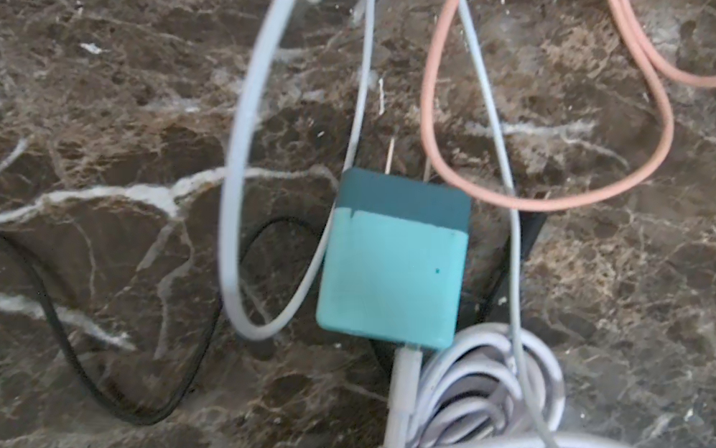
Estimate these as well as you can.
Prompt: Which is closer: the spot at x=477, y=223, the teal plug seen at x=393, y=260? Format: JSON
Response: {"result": "teal plug seen at x=393, y=260"}

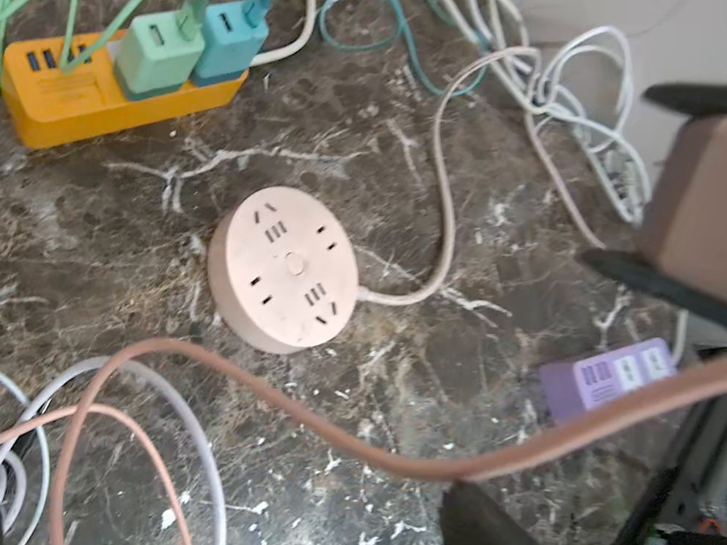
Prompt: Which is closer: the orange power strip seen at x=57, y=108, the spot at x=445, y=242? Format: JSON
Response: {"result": "orange power strip seen at x=57, y=108"}

